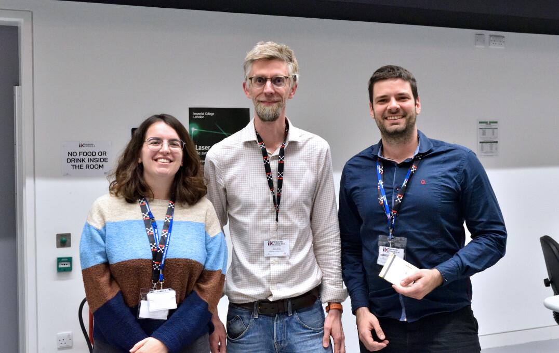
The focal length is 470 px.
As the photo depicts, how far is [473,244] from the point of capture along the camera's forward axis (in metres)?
1.77

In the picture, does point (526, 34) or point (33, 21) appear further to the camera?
point (526, 34)

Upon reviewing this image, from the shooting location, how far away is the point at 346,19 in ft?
12.0

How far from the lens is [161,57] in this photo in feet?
10.8

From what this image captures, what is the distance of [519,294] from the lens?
4.21m

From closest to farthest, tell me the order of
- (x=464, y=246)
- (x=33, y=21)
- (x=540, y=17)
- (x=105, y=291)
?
(x=105, y=291) → (x=464, y=246) → (x=33, y=21) → (x=540, y=17)

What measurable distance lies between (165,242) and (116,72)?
2.00 m

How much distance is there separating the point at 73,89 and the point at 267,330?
7.29 feet

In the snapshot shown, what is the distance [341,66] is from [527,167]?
2017 millimetres

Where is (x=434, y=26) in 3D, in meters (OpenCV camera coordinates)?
(1.30, -1.26, 3.91)

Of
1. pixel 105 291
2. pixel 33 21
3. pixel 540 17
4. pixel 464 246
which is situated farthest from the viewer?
pixel 540 17

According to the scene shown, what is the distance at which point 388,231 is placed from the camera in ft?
5.99

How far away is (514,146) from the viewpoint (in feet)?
13.8

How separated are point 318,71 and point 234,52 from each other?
66cm

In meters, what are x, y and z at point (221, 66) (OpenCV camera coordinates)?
(-0.43, -0.81, 3.44)

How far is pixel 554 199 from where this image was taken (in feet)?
14.3

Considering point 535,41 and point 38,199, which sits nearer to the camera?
point 38,199

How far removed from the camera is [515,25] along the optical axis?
3.94 metres

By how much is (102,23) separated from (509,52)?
3.41m

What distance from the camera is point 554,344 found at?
13.7 feet

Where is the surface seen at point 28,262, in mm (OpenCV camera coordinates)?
(-1637, 561, 3055)

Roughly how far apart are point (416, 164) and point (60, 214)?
7.82 feet

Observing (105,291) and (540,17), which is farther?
(540,17)
